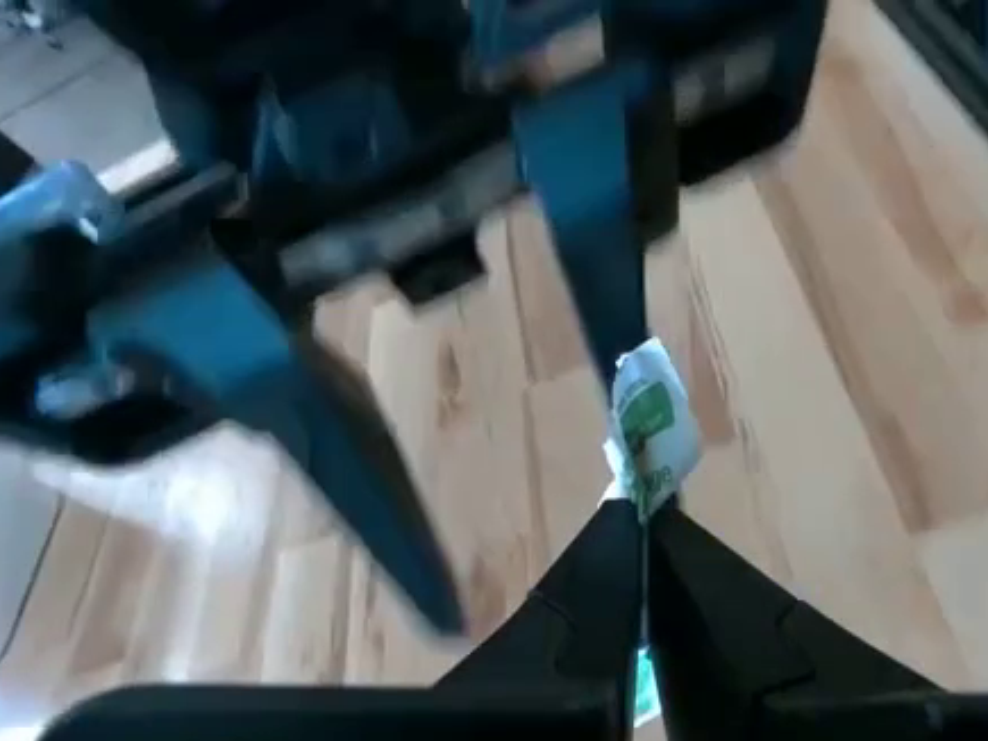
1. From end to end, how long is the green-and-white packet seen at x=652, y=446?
2.4 centimetres.
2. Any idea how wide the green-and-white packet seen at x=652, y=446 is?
1.2 centimetres.
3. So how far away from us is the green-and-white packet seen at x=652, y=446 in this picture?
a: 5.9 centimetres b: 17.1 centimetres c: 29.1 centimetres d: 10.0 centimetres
d
